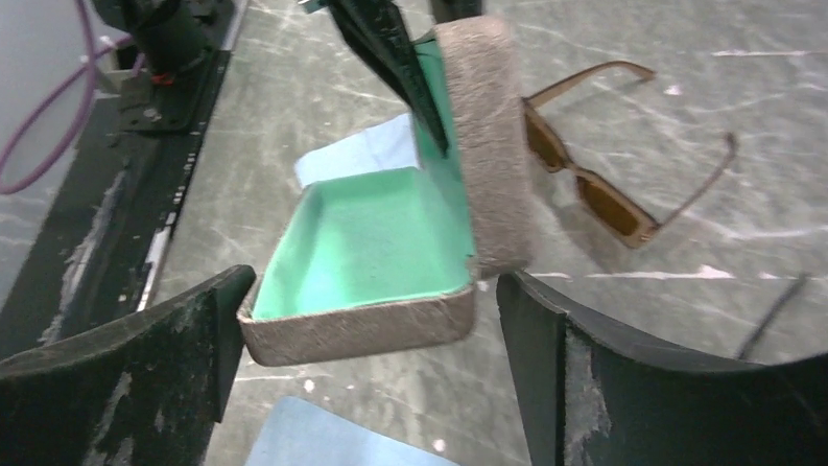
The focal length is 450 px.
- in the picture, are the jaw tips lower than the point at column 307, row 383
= no
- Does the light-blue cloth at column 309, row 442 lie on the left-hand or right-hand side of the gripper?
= left
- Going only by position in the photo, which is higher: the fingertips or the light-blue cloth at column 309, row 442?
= the fingertips
